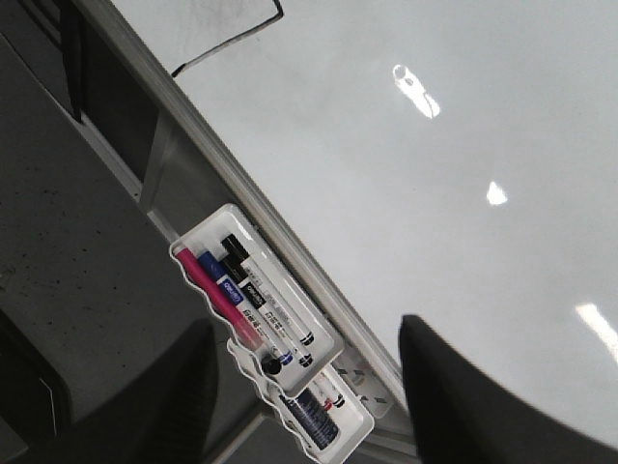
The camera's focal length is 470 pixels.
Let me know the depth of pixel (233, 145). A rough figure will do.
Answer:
I'd say 35 cm.
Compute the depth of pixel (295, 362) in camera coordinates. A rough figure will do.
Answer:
Depth: 49 cm.
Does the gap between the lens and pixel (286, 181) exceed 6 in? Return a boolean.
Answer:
true
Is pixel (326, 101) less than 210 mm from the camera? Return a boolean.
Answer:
false
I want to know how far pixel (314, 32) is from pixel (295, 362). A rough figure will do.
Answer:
About 32 cm.
